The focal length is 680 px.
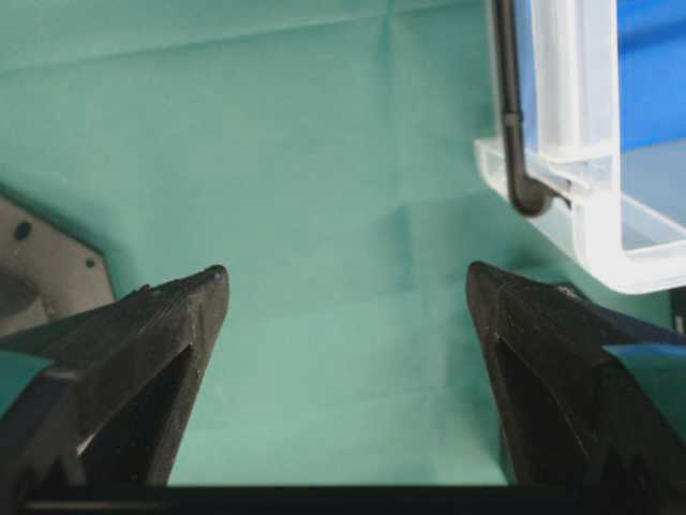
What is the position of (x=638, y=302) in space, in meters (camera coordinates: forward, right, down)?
(0.463, 0.208, 0.034)

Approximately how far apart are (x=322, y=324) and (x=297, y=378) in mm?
42

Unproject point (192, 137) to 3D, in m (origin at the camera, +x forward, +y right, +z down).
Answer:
(0.396, -0.082, -0.066)

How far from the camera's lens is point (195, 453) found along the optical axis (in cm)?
46.4

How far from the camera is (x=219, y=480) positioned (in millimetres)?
473

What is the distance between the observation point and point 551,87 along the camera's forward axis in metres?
0.253

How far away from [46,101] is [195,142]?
0.277 feet

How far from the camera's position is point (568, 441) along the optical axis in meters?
0.127

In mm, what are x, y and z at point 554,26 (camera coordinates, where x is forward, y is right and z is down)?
(243, 79, -81)

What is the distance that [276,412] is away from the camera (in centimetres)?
46.1

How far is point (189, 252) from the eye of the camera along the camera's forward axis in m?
0.418

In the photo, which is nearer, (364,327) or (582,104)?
(582,104)

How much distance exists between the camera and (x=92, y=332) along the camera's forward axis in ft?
0.368

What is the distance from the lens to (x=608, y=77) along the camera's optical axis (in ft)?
0.805

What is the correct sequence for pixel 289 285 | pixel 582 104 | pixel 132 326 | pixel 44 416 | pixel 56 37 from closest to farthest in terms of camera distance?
pixel 44 416
pixel 132 326
pixel 582 104
pixel 56 37
pixel 289 285

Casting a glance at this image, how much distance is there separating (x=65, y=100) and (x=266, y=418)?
0.780 feet

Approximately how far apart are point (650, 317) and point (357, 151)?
23.6 centimetres

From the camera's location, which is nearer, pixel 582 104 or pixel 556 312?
pixel 556 312

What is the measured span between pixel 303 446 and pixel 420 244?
16.4cm

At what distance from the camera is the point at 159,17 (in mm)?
374

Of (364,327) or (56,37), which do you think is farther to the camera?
(364,327)

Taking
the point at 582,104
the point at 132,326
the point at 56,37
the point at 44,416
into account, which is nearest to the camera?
the point at 44,416

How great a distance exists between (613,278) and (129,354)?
0.713 ft
